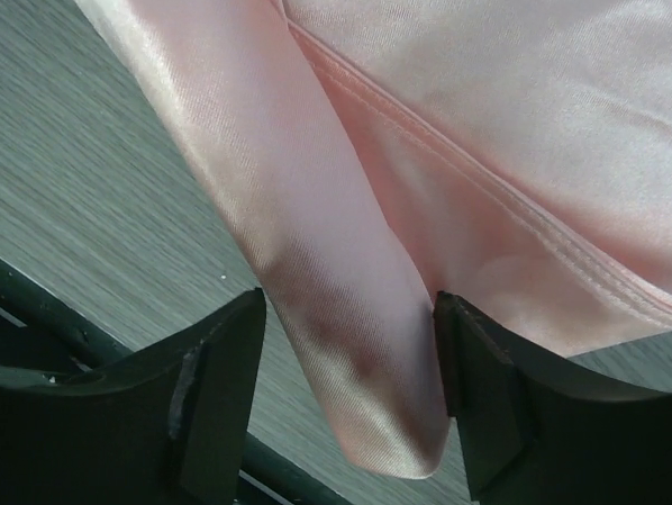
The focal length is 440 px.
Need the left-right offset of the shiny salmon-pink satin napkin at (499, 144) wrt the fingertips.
1.7 inches to the right
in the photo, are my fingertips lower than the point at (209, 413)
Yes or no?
No
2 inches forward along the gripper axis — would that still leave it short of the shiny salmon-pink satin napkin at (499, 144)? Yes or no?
No
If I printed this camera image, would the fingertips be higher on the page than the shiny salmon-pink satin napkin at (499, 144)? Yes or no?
No
